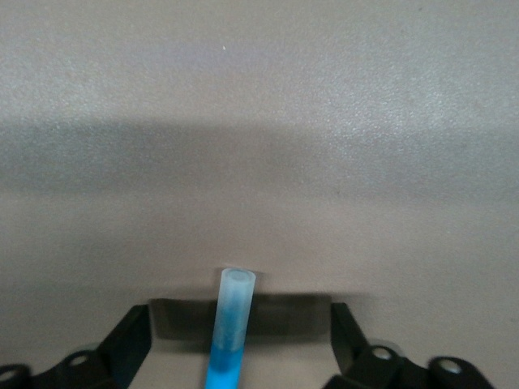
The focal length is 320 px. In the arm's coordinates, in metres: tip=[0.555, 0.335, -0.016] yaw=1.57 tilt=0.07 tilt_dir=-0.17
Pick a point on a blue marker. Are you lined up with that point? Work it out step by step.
Blue marker: pixel (231, 324)
Where the gripper would land: (240, 309)
Error right in the picture ~ -0.002 m
Error up in the picture ~ 0.007 m (measured parallel to the ground, though from here the point appears below the landing spot)
Picture right, in the arm's axes = (cos(yaw), sin(yaw)) = (cos(1.57), sin(1.57)) = (0.001, 1.000)
Picture up, in the arm's axes = (-sin(yaw), cos(yaw)) = (-1.000, 0.001)
Move = error right * picture right + error up * picture up = -0.002 * (0.001, 1.000) + 0.007 * (-1.000, 0.001) = (-0.007, -0.002) m
Target = tip + move = (0.555, 0.335) + (-0.007, -0.002) = (0.548, 0.333) m
Distance to move = sqrt((-0.007)**2 + (-0.002)**2) = 0.007 m
Lined up (within 0.02 m)? 0.007 < 0.02, so yes
